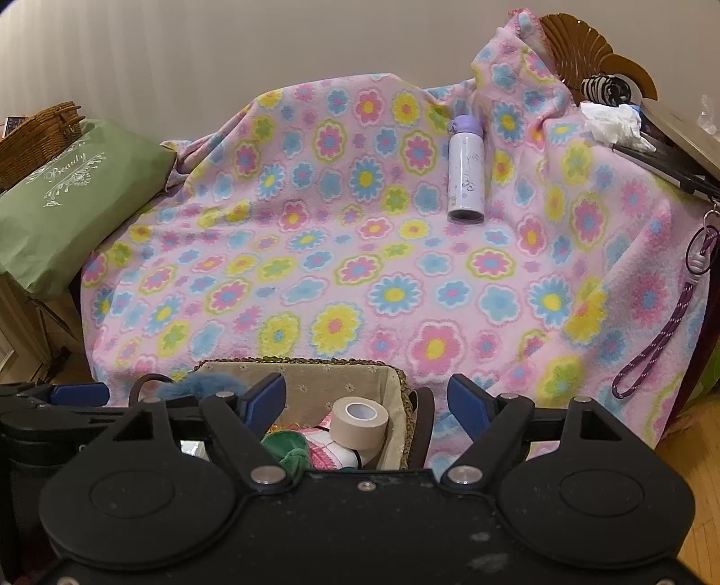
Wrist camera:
Query: From the camera, how far is the point at (213, 35)?
A: 1015 mm
B: 2072 mm
C: 497 mm
Result: C: 497 mm
Query: From the camera, how far is the point at (164, 250)?
A: 555 mm
B: 1204 mm
Result: A: 555 mm
Query: From the camera, how far is the point at (125, 287)?
A: 815 mm
B: 474 mm
Result: B: 474 mm
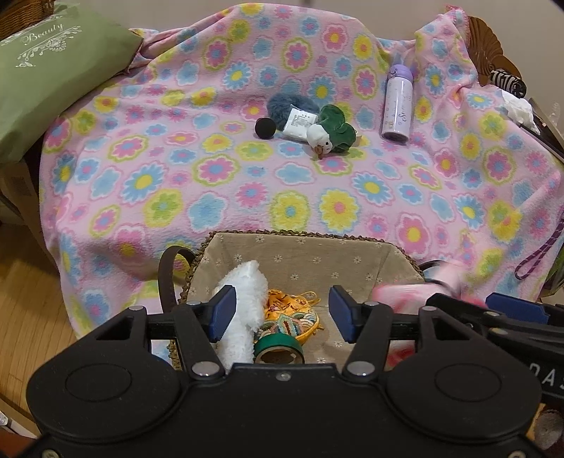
Query: From the camera, how far is the point at (376, 444)?
A: 36 mm
B: 102 mm
C: 174 mm
D: 60 mm
Result: A: 36 mm
Query: From the camera, how far is the point at (232, 18)?
A: 204 mm
B: 421 mm
Result: B: 421 mm
Query: From the camera, how far is the point at (256, 5)?
A: 412 mm
B: 876 mm
C: 1862 mm
D: 194 mm
Result: A: 412 mm
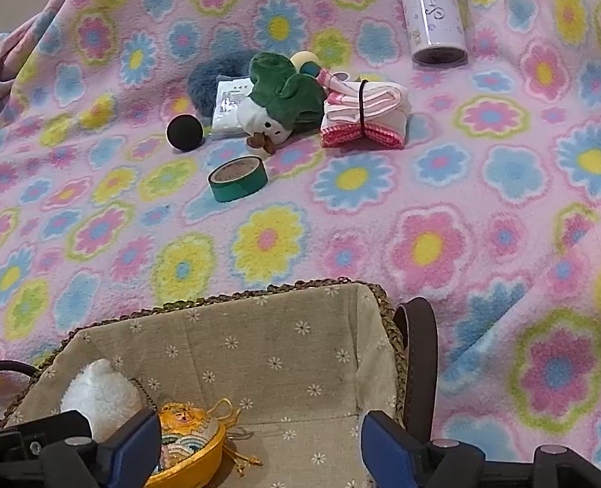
Query: From the camera, how far is the point at (312, 316)?
A: 184 mm
B: 308 mm
Result: B: 308 mm
Query: From the camera, how far is the point at (269, 81)?
A: 1059 mm
B: 432 mm
C: 1658 mm
D: 677 mm
Result: B: 432 mm
Query: From the camera, how far is the point at (209, 106)?
A: 809 mm
B: 521 mm
C: 1255 mm
D: 336 mm
Result: B: 521 mm
